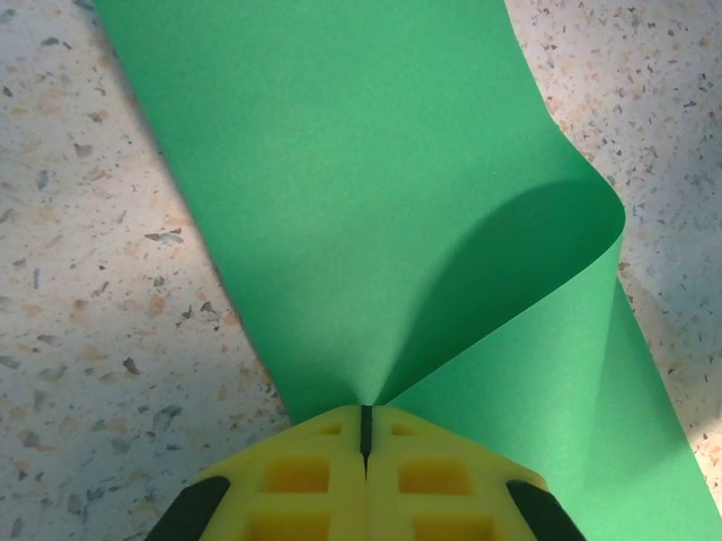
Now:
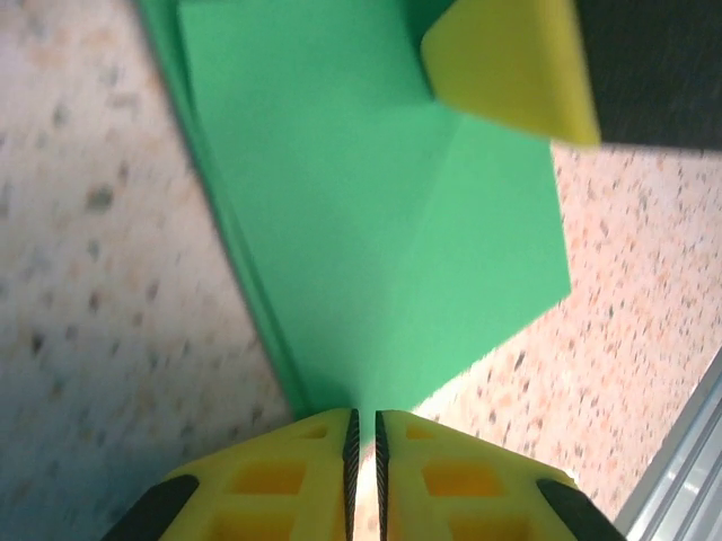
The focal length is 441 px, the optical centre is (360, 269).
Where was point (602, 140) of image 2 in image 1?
moved
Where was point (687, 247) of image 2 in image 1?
out of view
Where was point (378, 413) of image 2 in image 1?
on the gripper
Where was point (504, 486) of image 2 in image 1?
on the gripper
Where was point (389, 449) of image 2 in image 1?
on the gripper
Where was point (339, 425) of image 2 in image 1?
on the gripper
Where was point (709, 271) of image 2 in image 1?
out of view
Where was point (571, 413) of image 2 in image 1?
out of view
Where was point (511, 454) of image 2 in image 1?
on the gripper
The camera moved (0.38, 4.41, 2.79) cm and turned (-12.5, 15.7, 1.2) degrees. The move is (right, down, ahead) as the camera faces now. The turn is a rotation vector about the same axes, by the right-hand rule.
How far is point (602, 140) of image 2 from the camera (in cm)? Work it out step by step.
Same point in image 1: it moved, so can't triangulate
Depth ≈ 7.1 cm
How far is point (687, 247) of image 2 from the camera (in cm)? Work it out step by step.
Same point in image 1: out of view, so can't triangulate
Depth ≈ 17.8 cm
